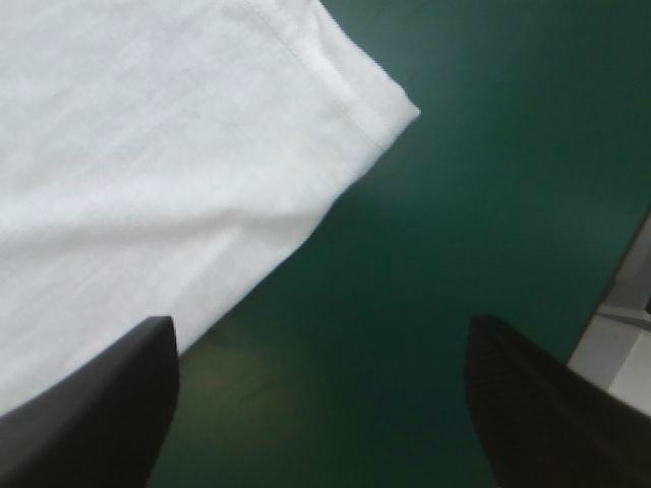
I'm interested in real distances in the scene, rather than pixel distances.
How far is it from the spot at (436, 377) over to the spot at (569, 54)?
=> 0.139 metres
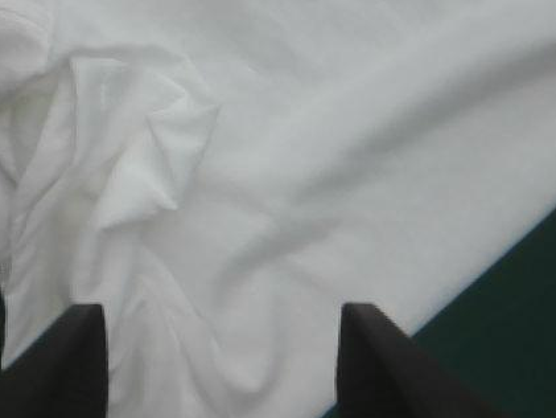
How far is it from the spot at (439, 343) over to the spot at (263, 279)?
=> 0.085 metres
